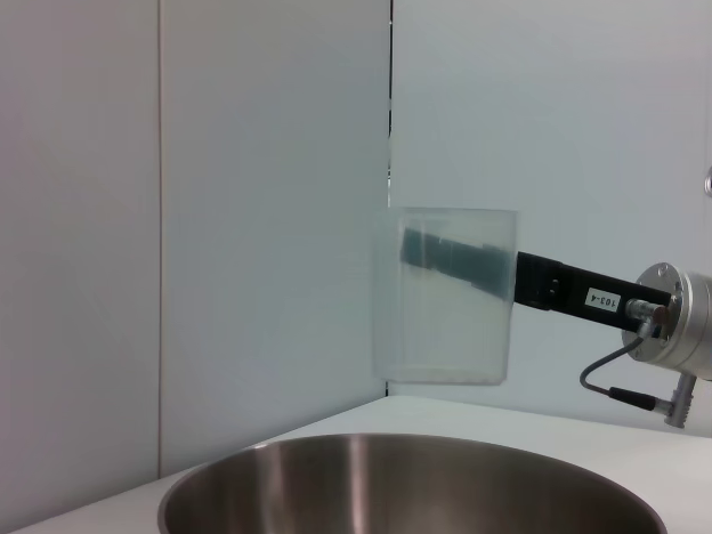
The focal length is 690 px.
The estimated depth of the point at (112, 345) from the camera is 568 millimetres.
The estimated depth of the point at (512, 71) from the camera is 832 millimetres.
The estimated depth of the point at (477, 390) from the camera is 883 millimetres.
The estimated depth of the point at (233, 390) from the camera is 689 millimetres.
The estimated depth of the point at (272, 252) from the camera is 728 millimetres.
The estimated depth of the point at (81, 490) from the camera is 550 millimetres.
